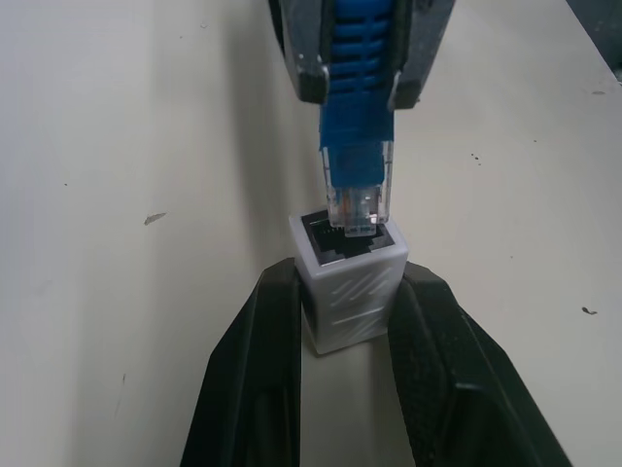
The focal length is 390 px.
**Question:** Tell me how far it is between the surface at <309, 173> and the surface at <124, 389>.
**Answer:** 8.2 cm.

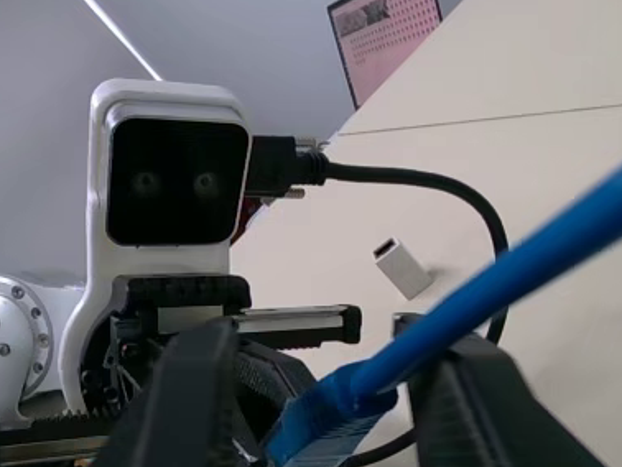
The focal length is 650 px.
**Question:** Tell me how far it is between the surface at <446, 339> and the surface at <84, 453>.
**Answer:** 13.9 cm.

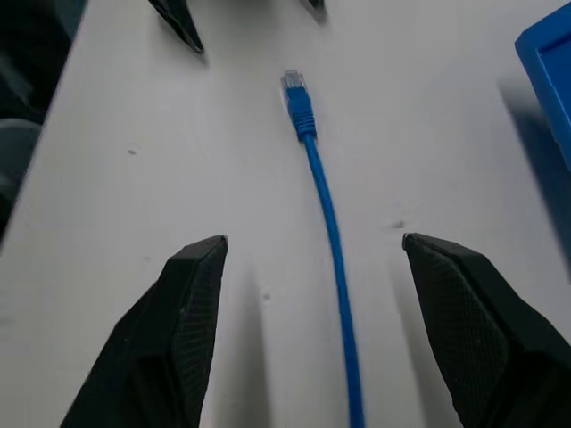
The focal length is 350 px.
**Question:** Tell me how far it is between the surface at <296, 370> and the surface at <484, 275>.
**Answer:** 8.2 cm.

